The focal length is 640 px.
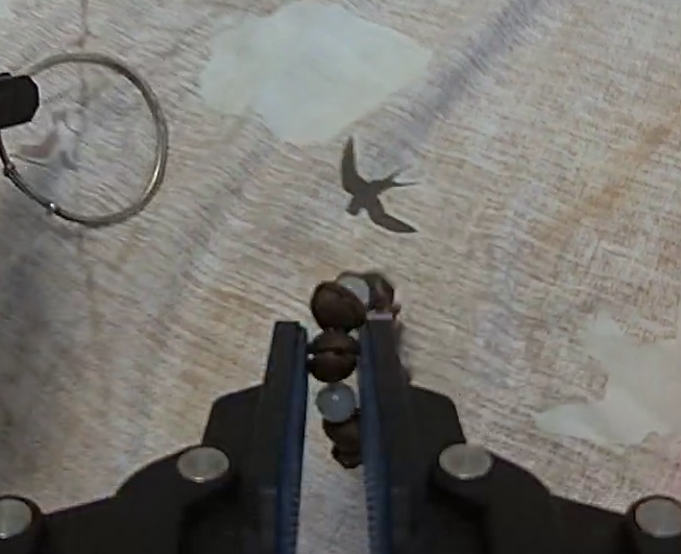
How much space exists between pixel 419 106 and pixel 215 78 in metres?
0.088

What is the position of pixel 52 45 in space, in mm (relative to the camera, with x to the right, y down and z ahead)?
(-146, -112, 285)

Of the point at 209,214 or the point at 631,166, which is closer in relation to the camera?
the point at 631,166

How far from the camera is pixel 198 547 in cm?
7.4

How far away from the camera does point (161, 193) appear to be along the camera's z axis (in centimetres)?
23.3

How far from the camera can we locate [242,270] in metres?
0.211

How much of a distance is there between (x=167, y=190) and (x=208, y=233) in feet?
0.093

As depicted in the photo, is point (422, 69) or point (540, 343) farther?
point (422, 69)

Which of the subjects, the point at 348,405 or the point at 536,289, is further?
the point at 536,289

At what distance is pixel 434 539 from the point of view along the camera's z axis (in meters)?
0.075

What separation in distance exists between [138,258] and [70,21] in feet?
0.503

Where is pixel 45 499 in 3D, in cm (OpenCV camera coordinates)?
(-10.5, 8.5, 20.7)

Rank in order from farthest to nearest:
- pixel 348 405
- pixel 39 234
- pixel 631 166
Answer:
pixel 39 234 → pixel 631 166 → pixel 348 405

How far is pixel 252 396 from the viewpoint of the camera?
10.2cm

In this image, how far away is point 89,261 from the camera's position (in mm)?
231

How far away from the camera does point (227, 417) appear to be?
0.097 m

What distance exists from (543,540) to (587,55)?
187 mm

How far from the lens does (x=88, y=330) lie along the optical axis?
222 millimetres

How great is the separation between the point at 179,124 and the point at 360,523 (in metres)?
0.164

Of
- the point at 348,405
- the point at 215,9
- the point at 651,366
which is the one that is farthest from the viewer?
the point at 215,9

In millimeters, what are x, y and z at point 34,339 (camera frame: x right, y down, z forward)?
(-117, 28, 228)

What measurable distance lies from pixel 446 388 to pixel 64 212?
0.165 metres

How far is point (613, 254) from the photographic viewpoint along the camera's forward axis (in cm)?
18.0
